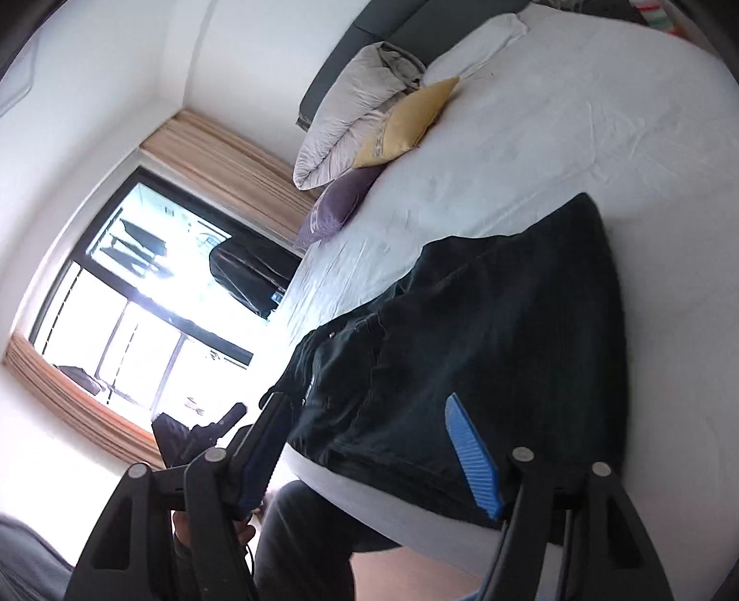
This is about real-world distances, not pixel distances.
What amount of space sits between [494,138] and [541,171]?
0.187 m

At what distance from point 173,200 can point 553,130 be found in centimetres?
257.7

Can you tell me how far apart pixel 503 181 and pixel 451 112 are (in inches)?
24.12

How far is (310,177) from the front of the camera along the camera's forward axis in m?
1.775

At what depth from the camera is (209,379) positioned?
7.946 ft

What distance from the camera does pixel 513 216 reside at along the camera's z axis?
275 mm

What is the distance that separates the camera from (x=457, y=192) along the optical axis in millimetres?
414

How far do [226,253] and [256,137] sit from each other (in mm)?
1221

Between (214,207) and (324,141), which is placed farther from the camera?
(214,207)

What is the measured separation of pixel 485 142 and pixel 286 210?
2140mm

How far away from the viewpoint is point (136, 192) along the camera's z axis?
6.329 feet

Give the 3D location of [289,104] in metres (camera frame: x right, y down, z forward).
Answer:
(-0.644, -1.604, 1.945)

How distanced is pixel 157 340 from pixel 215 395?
2.547ft

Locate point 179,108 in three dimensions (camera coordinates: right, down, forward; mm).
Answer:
(-1811, -1895, 1935)

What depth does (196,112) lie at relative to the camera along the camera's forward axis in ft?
6.731

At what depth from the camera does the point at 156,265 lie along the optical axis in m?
2.031

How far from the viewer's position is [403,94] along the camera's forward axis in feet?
4.119

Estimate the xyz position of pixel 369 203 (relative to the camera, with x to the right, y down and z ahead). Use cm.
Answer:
(0.2, -31.0, 90.7)

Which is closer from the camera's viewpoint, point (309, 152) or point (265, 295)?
point (309, 152)

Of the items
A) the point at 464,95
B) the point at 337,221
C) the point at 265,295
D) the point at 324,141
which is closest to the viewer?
the point at 464,95

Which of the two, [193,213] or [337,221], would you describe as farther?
[193,213]

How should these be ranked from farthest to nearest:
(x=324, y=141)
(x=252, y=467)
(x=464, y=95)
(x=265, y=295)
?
(x=265, y=295) > (x=324, y=141) > (x=464, y=95) > (x=252, y=467)

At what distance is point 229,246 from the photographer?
1.908 m
